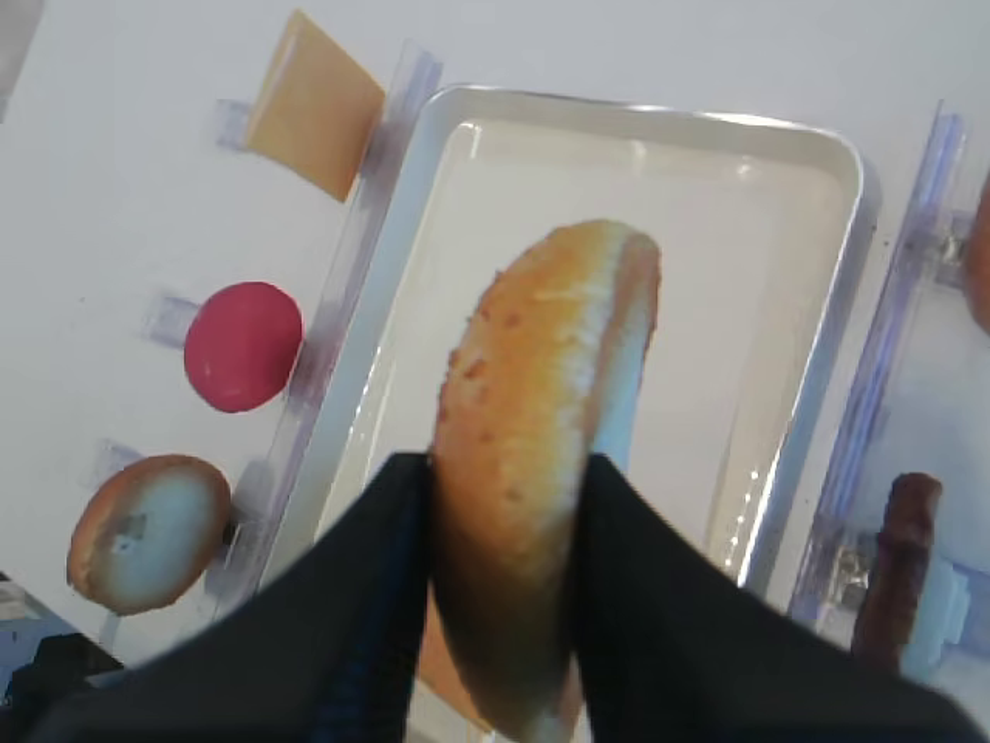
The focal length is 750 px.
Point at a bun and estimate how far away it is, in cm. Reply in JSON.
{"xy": [537, 395], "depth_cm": 10.4}
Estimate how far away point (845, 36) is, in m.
0.38
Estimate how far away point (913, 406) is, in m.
0.34
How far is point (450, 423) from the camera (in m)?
0.11
